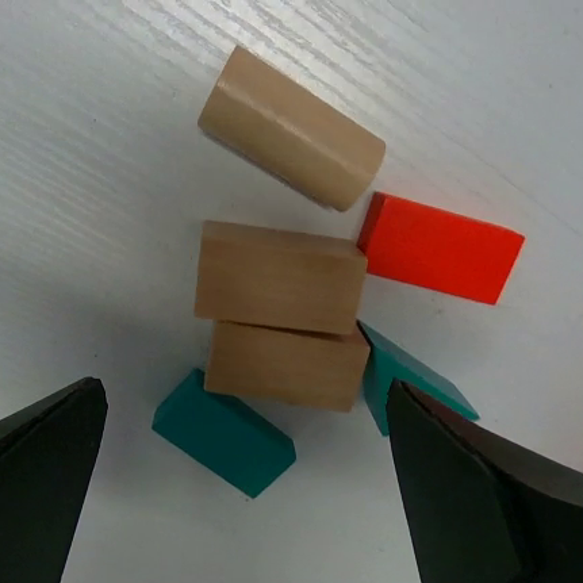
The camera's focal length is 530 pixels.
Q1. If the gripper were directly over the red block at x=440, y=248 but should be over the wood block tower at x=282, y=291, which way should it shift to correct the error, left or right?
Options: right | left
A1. left

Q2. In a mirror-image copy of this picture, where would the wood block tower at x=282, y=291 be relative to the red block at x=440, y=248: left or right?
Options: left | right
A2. right

